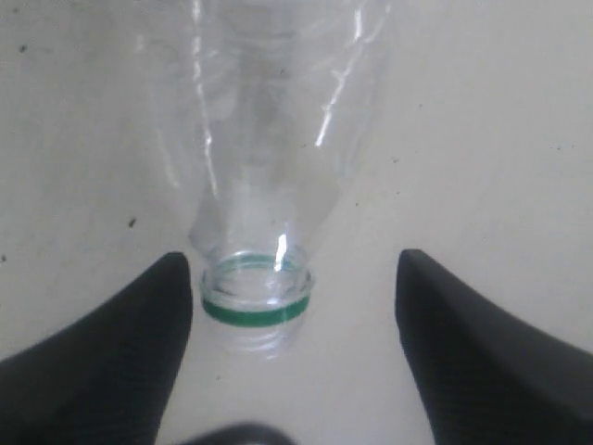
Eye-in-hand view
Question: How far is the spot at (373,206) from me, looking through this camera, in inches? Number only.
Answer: 6.4

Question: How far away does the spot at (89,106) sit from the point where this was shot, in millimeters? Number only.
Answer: 133

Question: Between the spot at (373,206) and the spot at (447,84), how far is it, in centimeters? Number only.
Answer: 4.8

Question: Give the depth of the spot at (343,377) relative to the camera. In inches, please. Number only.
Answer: 7.2

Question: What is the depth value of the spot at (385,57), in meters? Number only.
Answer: 0.149

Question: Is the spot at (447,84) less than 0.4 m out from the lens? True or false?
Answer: true

